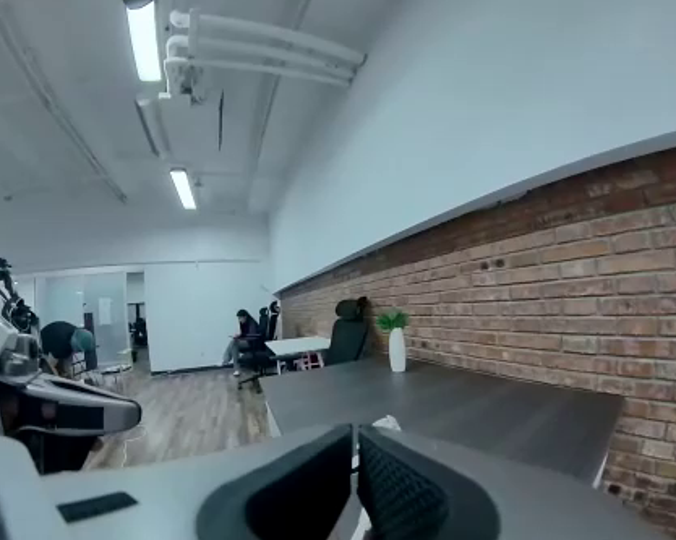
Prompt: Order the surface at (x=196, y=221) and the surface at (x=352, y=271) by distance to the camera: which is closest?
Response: surface at (x=352, y=271)

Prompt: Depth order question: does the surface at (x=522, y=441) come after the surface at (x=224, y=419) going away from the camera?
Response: No

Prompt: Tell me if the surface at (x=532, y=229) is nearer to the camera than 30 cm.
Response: No

